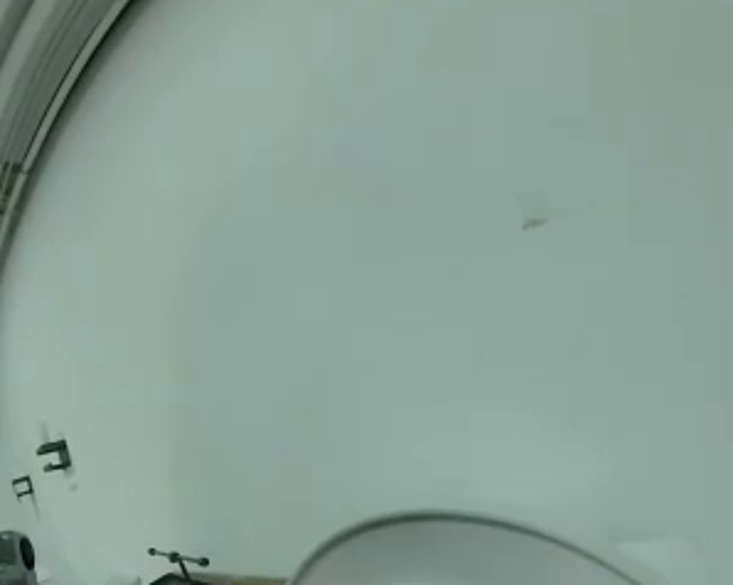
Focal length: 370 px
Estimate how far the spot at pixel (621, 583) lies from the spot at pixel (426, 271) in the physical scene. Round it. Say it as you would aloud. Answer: fifteen inches
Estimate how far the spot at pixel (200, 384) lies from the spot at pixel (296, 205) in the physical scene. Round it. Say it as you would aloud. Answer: fourteen inches
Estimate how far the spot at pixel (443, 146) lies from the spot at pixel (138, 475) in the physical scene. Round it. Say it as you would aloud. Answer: thirty-eight inches
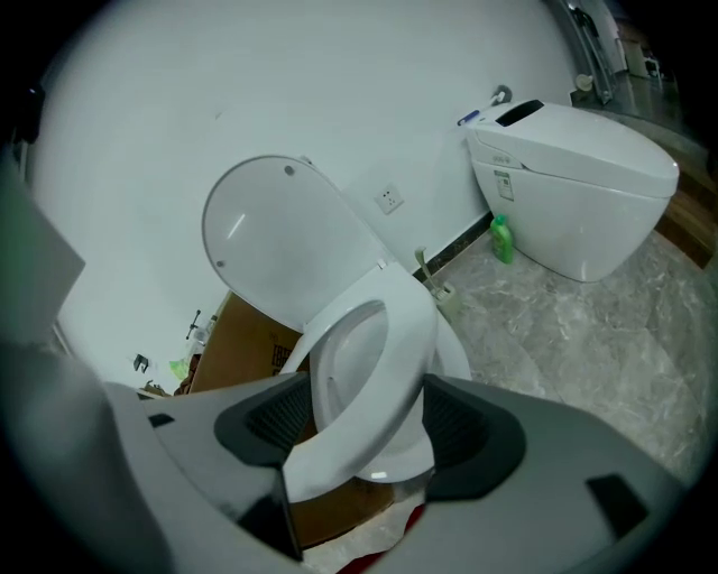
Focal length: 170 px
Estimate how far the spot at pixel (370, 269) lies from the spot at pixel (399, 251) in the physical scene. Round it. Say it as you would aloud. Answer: thirteen inches
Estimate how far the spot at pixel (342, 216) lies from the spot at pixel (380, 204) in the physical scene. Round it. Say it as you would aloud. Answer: twelve inches
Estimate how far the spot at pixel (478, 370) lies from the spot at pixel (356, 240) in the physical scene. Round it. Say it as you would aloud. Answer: twenty-two inches
